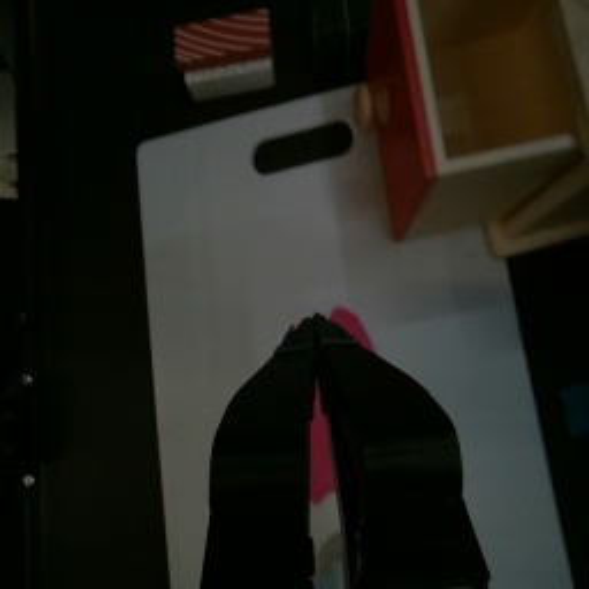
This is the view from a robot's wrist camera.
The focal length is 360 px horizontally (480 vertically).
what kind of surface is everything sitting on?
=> a dark, black tabletop
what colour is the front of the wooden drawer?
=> red
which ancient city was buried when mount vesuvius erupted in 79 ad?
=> pompeii was buried by the eruption, along with nearby herculaneum.
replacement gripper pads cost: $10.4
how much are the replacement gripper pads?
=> $10.4
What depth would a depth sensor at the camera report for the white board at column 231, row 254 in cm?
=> roughly 29.3 centimetres
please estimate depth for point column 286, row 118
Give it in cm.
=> roughly 30.5 centimetres
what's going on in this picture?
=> a black gripper is reaching over a white cutting board with something pink on it, next to an open wooden drawer with a red front and a small red and white striped block.
